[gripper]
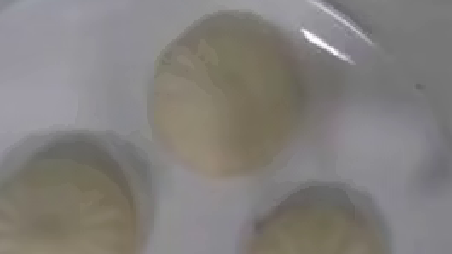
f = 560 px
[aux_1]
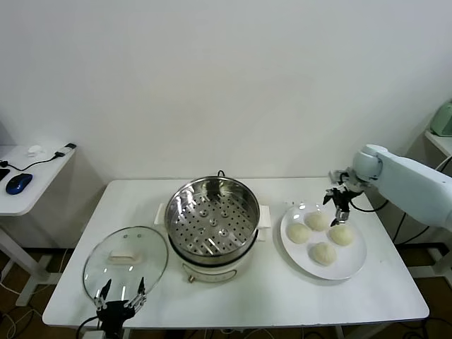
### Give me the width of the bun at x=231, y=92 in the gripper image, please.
~7.6 cm.

